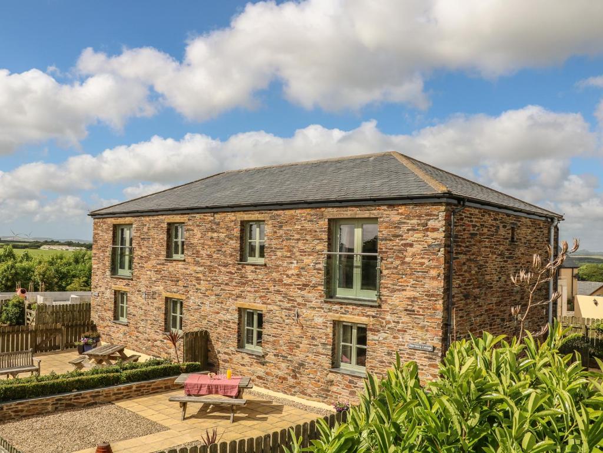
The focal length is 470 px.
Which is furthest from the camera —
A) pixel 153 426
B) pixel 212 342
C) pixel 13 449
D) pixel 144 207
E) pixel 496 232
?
pixel 144 207

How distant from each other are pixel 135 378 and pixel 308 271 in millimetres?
5820

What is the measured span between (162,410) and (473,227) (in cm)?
928

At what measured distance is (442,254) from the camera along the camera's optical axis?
1095cm

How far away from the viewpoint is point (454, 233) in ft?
37.2

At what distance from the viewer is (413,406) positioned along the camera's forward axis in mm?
4645

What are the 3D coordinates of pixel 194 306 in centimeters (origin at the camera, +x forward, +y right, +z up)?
(1638, -373, -277)

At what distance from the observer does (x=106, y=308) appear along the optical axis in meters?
20.2

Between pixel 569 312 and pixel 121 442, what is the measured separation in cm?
3360

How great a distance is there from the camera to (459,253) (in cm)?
1151

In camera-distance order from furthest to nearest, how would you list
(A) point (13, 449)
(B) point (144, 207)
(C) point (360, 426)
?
(B) point (144, 207), (A) point (13, 449), (C) point (360, 426)

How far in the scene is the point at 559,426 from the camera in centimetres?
430

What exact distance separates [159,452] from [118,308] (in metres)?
13.7

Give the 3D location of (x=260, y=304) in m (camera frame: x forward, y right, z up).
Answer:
(14.34, -1.24, -2.35)

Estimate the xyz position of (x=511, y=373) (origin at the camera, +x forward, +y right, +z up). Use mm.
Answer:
(5133, 2284, -1598)

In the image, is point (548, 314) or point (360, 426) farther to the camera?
point (548, 314)

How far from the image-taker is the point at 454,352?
5531mm

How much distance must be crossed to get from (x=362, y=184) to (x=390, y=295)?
3345 millimetres

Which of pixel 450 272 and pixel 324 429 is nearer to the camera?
pixel 324 429

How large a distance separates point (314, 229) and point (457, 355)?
7.99m

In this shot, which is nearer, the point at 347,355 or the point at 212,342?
the point at 347,355

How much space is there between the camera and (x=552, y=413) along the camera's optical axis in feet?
13.5

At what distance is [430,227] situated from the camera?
36.5 ft
